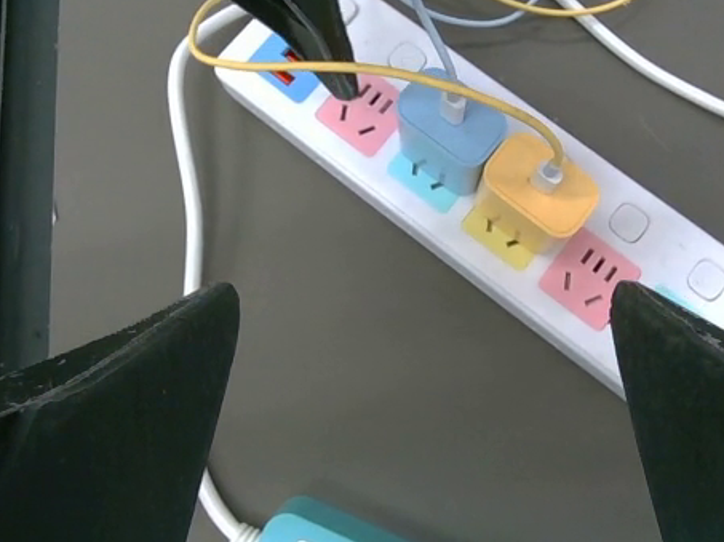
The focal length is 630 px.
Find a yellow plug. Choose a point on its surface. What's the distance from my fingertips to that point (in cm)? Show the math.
Where the fingertips would meet: at (422, 306), depth ≈ 14.9 cm
Yellow plug: at (528, 211), depth ≈ 23.2 cm
Forward = object depth − fingertip depth = 23.2 − 14.9 = 8.3 cm
Right of the fingertips ≈ 3.7 cm
Down from the fingertips ≈ -2.4 cm
Straight-line distance = √(forward² + right² + down²) = √(8.3² + 3.7² + (-2.4)²) = 9.4 cm
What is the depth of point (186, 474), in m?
0.119
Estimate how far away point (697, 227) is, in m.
0.274
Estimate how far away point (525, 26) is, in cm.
32.7
